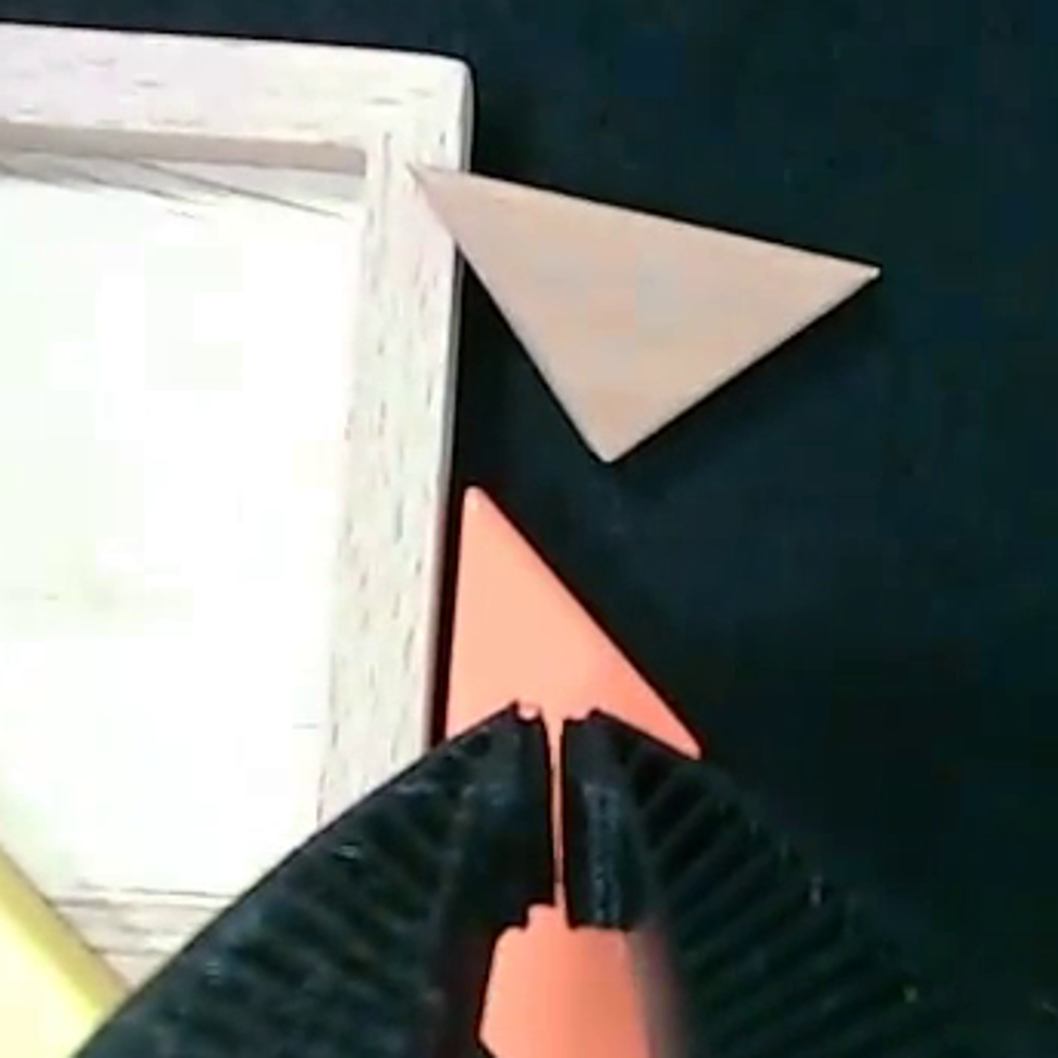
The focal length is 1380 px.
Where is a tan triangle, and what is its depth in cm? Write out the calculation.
Position in the image: (625, 293)
Edge pixels: (595, 452), (649, 215)
Size in pixels = √((649 - 595)² + (452 - 215)²) = 243 px
Physical size ≈ 2.6 cm
Depth = focal length × physical size / size in pixels = 1380 × 2.6 / 243 = 14.8 cm
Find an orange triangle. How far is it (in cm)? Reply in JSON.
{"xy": [539, 638], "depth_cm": 14.8}
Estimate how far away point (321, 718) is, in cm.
14.4
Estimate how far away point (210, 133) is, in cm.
14.3
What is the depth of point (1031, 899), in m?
0.150
